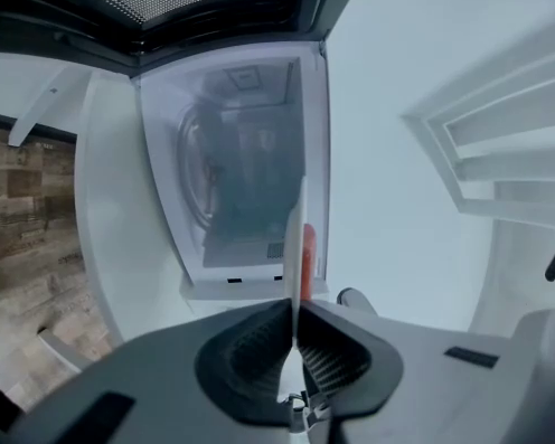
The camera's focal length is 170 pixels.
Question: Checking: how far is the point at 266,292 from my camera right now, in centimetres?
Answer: 25

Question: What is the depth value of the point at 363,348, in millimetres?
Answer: 52

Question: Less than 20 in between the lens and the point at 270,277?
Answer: Yes.

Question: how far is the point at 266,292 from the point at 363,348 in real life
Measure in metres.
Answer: 0.21

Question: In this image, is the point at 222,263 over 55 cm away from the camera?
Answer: No.

